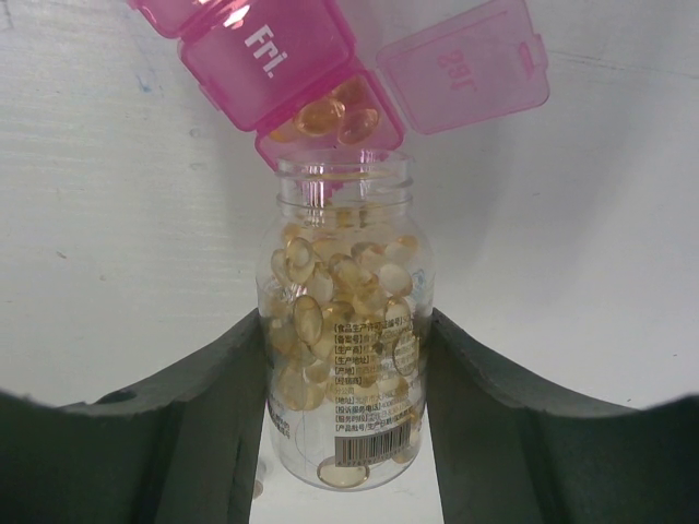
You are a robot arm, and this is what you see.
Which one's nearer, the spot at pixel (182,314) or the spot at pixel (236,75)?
the spot at pixel (236,75)
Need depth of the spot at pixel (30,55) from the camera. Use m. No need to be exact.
roughly 0.12 m
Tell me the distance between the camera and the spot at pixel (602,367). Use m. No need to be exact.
roughly 0.25 m
